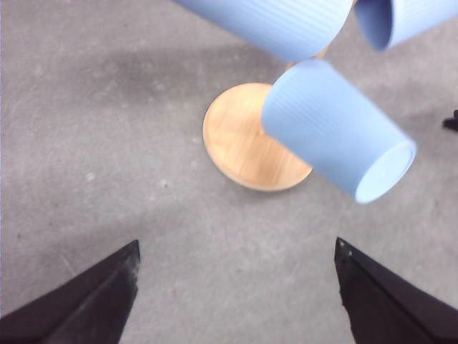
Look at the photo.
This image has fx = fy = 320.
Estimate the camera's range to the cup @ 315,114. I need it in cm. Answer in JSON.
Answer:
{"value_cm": 24}
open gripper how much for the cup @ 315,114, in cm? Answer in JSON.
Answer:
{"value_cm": 7}
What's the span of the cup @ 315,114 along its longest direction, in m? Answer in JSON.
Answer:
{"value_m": 0.13}
